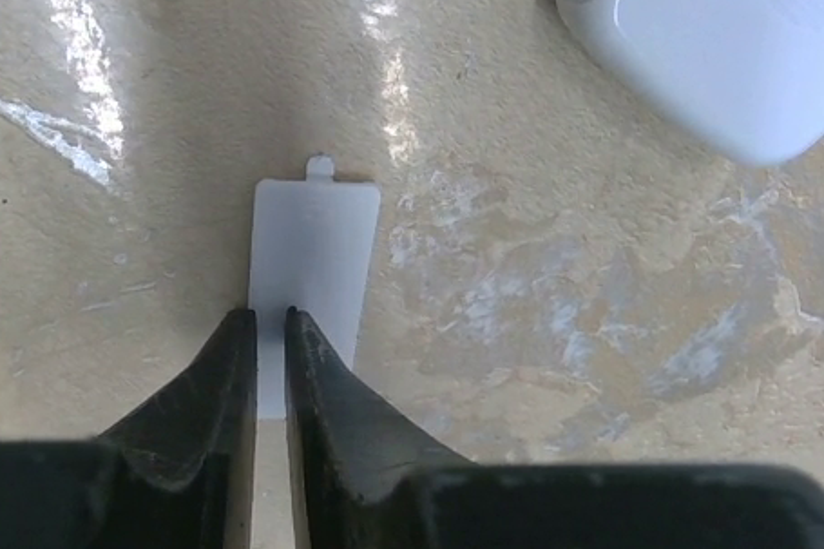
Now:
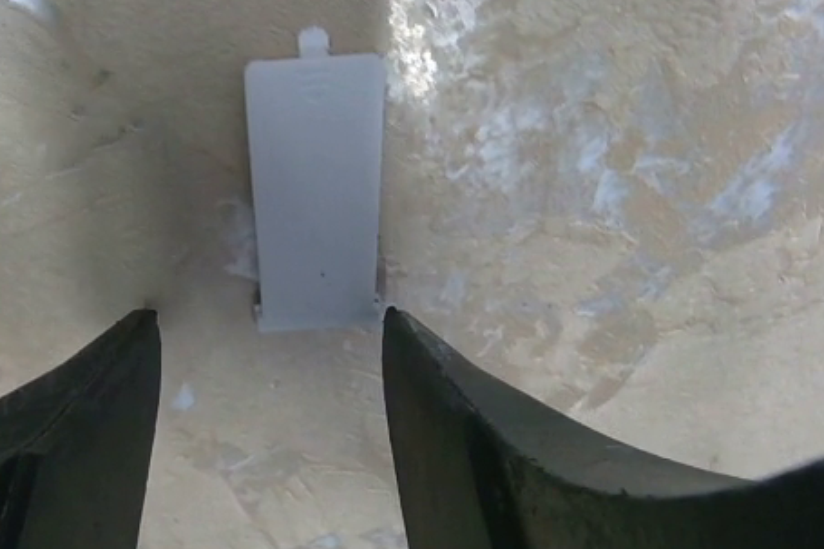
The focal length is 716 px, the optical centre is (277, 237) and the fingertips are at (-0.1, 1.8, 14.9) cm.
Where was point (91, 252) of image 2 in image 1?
[114, 372]
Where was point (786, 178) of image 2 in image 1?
[730, 346]
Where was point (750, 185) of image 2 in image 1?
[699, 350]
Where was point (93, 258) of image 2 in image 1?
[115, 377]
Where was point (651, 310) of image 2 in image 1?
[610, 449]
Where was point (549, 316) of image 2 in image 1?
[519, 448]
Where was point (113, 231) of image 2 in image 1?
[136, 356]
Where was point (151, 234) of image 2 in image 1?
[170, 361]
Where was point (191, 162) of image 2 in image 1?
[213, 304]
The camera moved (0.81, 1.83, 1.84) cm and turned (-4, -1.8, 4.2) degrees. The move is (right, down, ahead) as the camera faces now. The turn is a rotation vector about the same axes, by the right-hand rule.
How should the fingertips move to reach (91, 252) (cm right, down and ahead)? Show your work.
Same point in image 1: (114, 372)
Lens distortion: small
Without the rotation = (114, 372) rotated by (4, 1.8, -4.2) degrees = (147, 331)
Disparity in y = 331 - 252 = 79 px
Pixels from centre = 331 - 237 = 94 px
Depth = (focal length · move down - pixels from centre · move ahead) / disparity = (716 · 1.83 - 94 · 1.84) / 79 = (1310.28 - 172.96) / 79 = 1137.32 / 79 = 14.4 cm
Right of the camera = (x - centre x) · depth / focal length = (91 - 277) · 14.4 / 716 = -3.7 cm
Down from the camera = (y - centre y) · depth / focal length = (252 - 237) · 14.4 / 716 = 0.3 cm
From the fingertips = (right, down, depth) - fingertips = (-3.7, 0.3, 14.4) - (-0.1, 1.8, 14.9) = (-3.6, -1.5, -0.5) cm
Between the fingers? maybe
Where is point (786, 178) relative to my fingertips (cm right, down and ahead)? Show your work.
Same point in image 1: (730, 346)
Lens distortion: small
Without the rotation = (730, 346) rotated by (4, 1.8, -4.2) degrees = (764, 262)
Disparity in y = 262 - 178 = 84 px
Pixels from centre = 262 - 237 = 25 px
Depth = (focal length · move down - pixels from centre · move ahead) / disparity = (716 · 1.83 - 25 · 1.84) / 84 = (1310.28 - 46) / 84 = 1264.28 / 84 = 15.1 cm
Right of the camera ≈ 11.0 cm
Down from the camera ≈ -1.3 cm
From the fingertips = (right, down, depth) - fingertips = (11.0, -1.3, 15.1) - (-0.1, 1.8, 14.9) = (11.1, -3.1, 0.2) cm
Between the fingers? no
